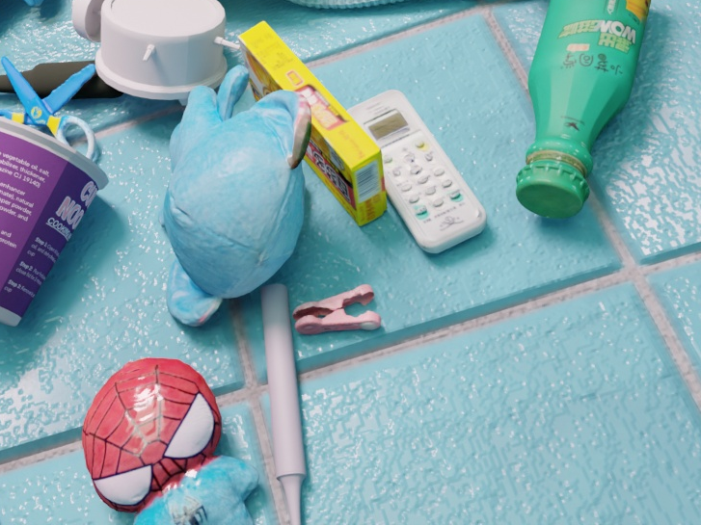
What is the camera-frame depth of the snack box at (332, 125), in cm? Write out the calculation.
Edge pixels: (241, 34), (386, 209)
Physical size across the view ≈ 16.4 cm
Size in the image = √((386 - 241)² + (209 - 34)²) = 227 px
Focal length ≈ 880 px
Distance = focal length × physical size / size in the image = 880 × 16.4 / 227 = 63.6 cm
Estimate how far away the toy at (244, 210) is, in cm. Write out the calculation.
Edge pixels: (233, 67), (206, 321)
Physical size across the view ≈ 17.8 cm
Size in the image = √((233 - 206)² + (321 - 67)²) = 255 px
Distance = focal length × physical size / size in the image = 880 × 17.8 / 255 = 61.4 cm
